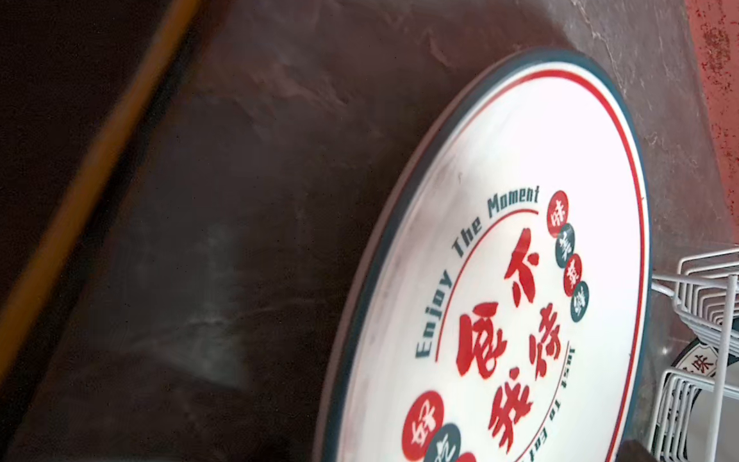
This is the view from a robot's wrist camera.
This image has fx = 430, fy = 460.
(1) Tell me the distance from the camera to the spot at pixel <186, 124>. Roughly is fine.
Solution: around 85mm
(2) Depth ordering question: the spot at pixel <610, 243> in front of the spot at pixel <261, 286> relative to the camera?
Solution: no
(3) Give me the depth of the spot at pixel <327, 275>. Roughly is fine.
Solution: around 107mm
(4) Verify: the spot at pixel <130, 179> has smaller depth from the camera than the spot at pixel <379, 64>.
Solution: yes
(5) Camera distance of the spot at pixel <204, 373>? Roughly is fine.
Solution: around 92mm
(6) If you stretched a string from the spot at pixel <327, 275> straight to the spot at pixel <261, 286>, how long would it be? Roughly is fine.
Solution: around 16mm
